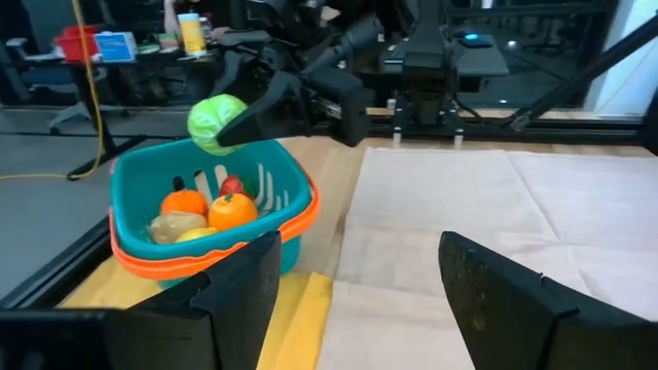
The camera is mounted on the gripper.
- Determine whether the cabbage at (x=214, y=122) is positioned at a distance of less than 200 millimetres from the camera. Reply YES or NO.
- NO.
- Estimate depth: point (x=89, y=211). Answer in mm. Tell me briefly.
- Somewhere near 1925 millimetres.
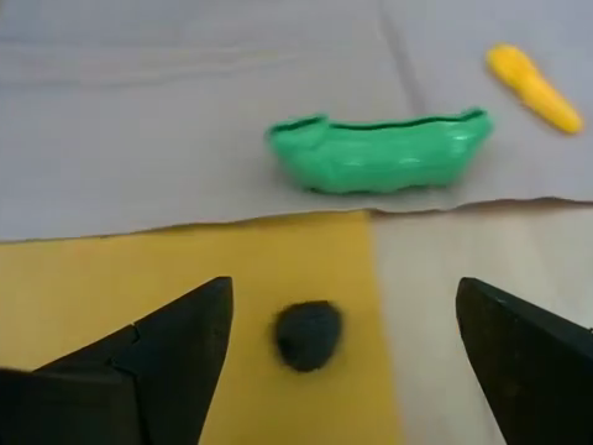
- Determine whether the small dark ball at (x=308, y=334) is positioned at a distance of less than 72 millimetres from the camera. Reply YES or NO.
- NO.
- Estimate depth: the green pea pod at (x=378, y=151). Answer in mm. Tell me briefly.
- Somewhere near 161 millimetres.
